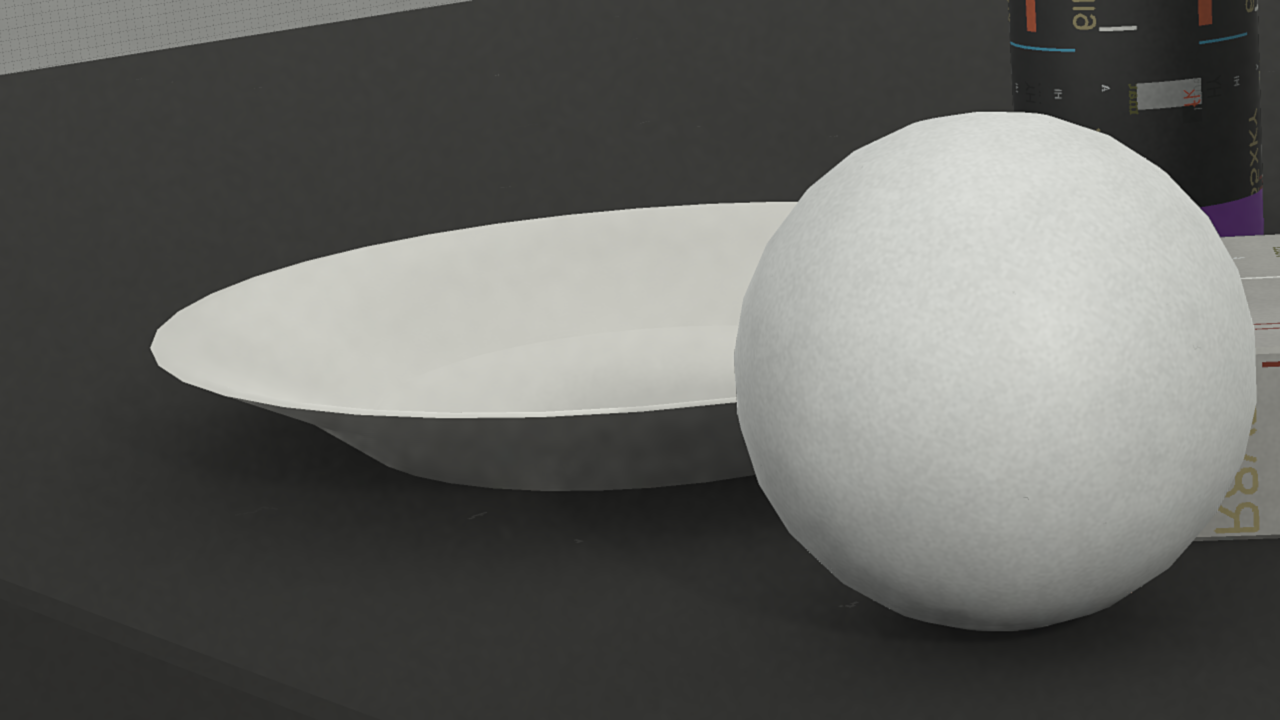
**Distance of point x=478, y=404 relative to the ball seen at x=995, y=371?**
Approximately 176 millimetres.

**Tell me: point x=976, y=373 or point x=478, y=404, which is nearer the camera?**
Point x=976, y=373.

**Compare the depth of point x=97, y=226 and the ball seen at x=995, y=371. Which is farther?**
Point x=97, y=226.

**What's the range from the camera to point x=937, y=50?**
Approximately 945 millimetres.

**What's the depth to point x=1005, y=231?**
Approximately 324 millimetres.

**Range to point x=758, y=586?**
Approximately 382 millimetres.

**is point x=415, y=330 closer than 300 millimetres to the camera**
No.

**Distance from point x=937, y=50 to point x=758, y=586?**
Approximately 586 millimetres.

